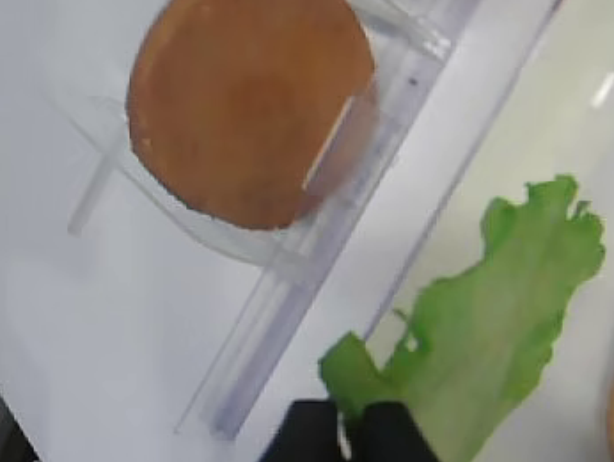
What depth would a depth sensor at the camera report for the point at <403, 43> in centimetres? -> Approx. 34.1cm
Please report the distance between the lens and the point at <71, 134>. [centimetres] -> Approx. 49.8cm
What's the z-distance of the point at <54, 135> from the camera in centimetres? -> Approx. 51.1cm
Do you think the point at <385, 384> or the point at <455, 244> is closer to the camera? -> The point at <385, 384>
Depth order question: does the point at <568, 77> come after the point at <435, 61> going away from the camera? Write 1 for yes and 0 for no. -> 0
